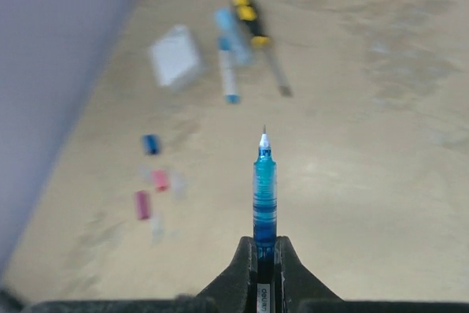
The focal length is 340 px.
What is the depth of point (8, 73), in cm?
55.4
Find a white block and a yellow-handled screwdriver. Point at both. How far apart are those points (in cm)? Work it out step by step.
White block: at (178, 65), depth: about 52.4 cm
Yellow-handled screwdriver: at (247, 19), depth: about 48.6 cm
Gap in the image plane: about 12.1 cm
Depth gap = 52.4 - 48.6 = 3.8 cm
Total distance = sqrt(gap in the image plane^2 + depth gap^2) = sqrt(12.1^2 + 3.8^2) = 12.7 cm
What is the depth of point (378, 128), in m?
0.370
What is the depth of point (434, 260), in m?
0.305
